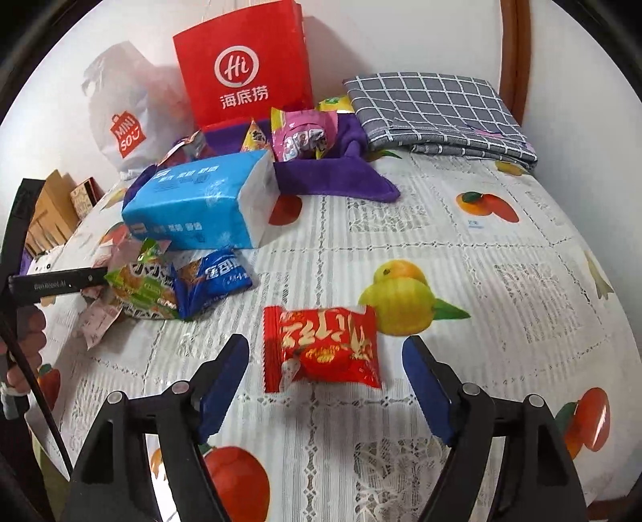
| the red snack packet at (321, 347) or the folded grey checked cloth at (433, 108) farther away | the folded grey checked cloth |
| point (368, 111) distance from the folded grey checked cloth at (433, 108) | 13.9 cm |
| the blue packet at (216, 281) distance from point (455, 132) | 38.5 cm |
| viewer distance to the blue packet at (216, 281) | 16.9 cm |
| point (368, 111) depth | 32.2 cm |
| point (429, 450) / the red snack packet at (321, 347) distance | 8.5 cm |
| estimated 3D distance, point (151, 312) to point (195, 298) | 3.9 cm |
